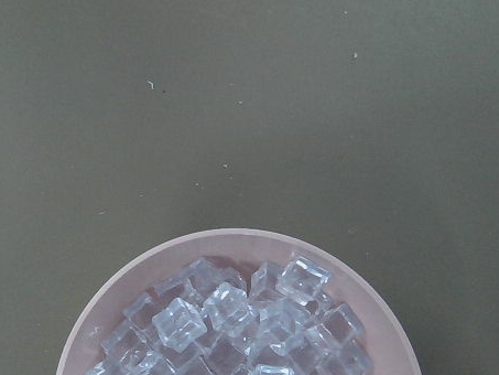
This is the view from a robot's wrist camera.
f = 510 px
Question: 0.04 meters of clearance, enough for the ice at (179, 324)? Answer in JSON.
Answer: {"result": true}

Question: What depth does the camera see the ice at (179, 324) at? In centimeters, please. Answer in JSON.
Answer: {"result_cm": 31.0}

